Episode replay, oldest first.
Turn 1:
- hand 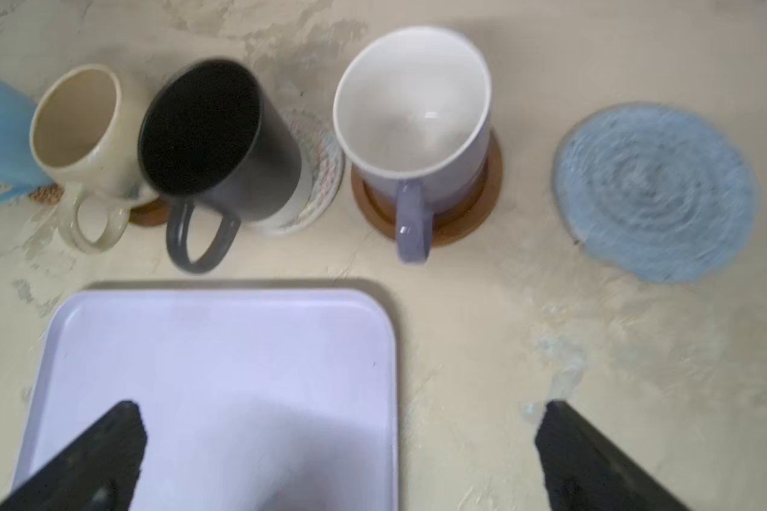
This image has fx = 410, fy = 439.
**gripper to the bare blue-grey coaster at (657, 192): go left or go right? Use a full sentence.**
Compared with the jaws, the bare blue-grey coaster at (657, 192) is off to the right.

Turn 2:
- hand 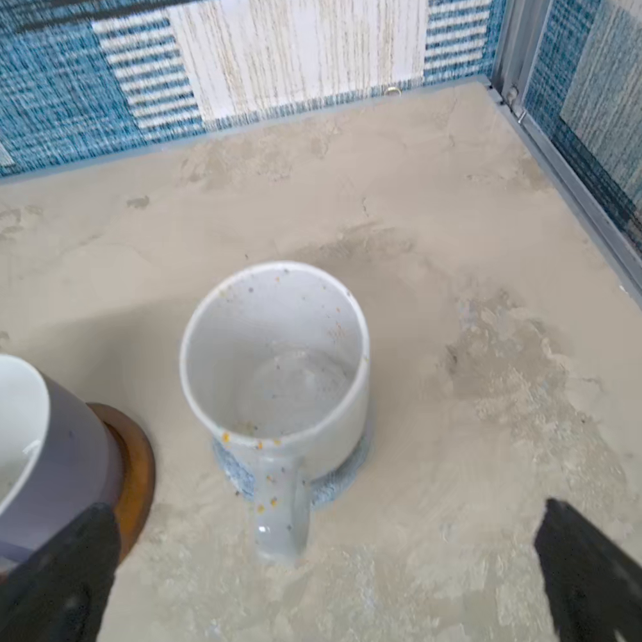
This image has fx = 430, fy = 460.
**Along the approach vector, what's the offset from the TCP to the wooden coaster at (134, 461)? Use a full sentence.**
The forward offset of the wooden coaster at (134, 461) from the gripper's fingertips along the approach axis is 13.4 cm.

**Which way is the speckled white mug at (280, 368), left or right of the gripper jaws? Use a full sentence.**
In this image, the speckled white mug at (280, 368) sits on the gripper's left.

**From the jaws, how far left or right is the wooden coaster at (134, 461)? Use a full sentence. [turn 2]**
Centering the tool tip on the wooden coaster at (134, 461) calls for a sideways translation of 12.4 cm left.

